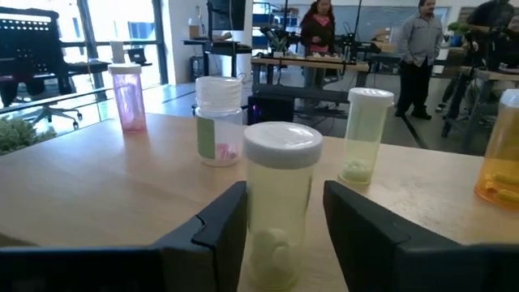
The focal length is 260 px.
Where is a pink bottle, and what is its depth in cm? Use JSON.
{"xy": [130, 97], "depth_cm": 24.4}
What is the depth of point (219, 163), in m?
0.20
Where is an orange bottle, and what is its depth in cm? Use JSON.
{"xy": [499, 162], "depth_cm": 16.2}
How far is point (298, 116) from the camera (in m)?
3.23
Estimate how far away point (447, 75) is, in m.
3.46
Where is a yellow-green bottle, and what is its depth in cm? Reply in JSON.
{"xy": [282, 146], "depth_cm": 8.0}
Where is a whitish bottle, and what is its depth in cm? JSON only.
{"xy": [219, 122], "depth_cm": 18.2}
